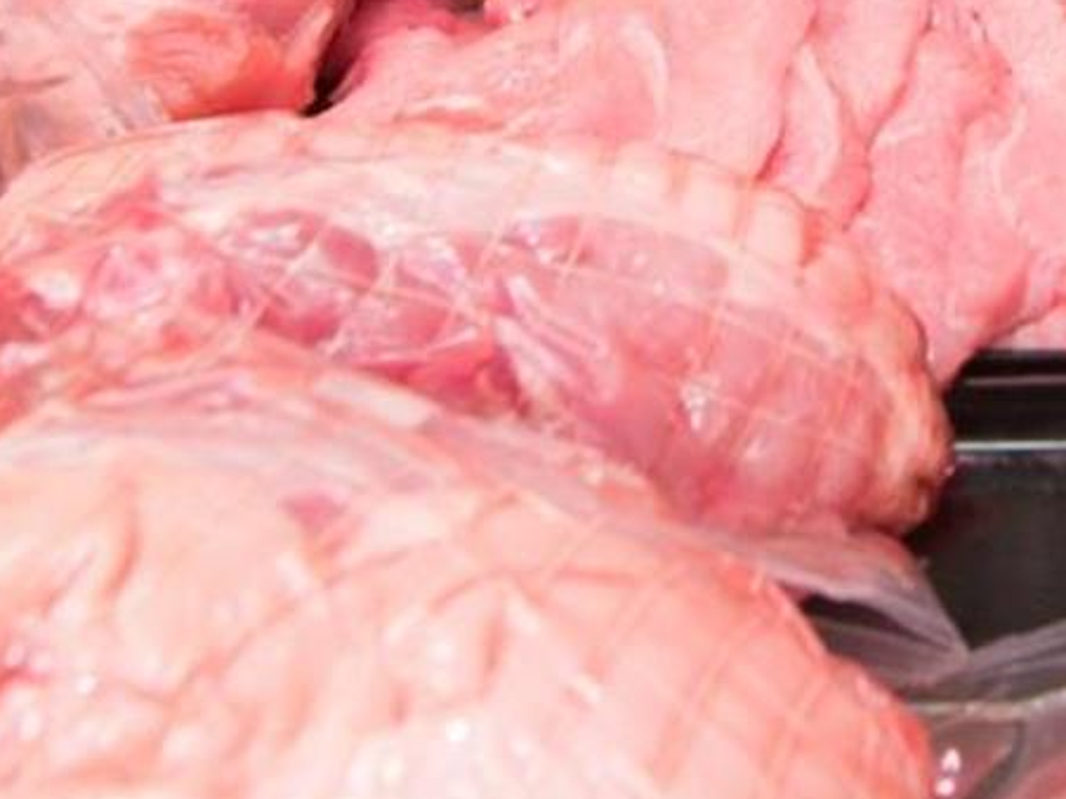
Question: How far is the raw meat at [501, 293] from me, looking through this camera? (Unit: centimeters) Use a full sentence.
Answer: The raw meat at [501, 293] has a depth from the camera of 74.6cm.

